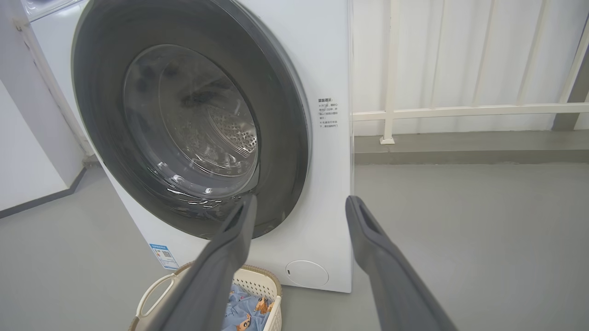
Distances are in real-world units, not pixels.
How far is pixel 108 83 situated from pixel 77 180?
4.430 ft

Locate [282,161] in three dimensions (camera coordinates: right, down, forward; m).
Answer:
(-0.016, -0.007, 0.352)

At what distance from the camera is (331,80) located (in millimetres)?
317

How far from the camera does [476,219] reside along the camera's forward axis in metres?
0.72

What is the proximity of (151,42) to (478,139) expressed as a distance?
1302 millimetres

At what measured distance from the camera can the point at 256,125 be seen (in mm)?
354

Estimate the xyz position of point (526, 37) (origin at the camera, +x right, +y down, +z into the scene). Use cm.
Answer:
(90.5, -49.9, 80.5)

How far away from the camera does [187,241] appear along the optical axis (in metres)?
0.58

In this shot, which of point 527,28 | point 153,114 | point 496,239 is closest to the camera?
point 153,114

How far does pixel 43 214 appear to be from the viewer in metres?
1.13

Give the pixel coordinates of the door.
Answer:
(285, 119)

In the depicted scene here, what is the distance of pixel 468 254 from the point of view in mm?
607

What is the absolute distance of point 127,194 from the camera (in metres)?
0.55

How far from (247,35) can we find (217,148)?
0.839 feet

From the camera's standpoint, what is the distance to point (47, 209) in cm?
117.9

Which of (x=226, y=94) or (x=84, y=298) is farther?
(x=84, y=298)

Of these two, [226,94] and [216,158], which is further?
[216,158]

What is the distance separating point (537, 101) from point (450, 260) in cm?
86.4
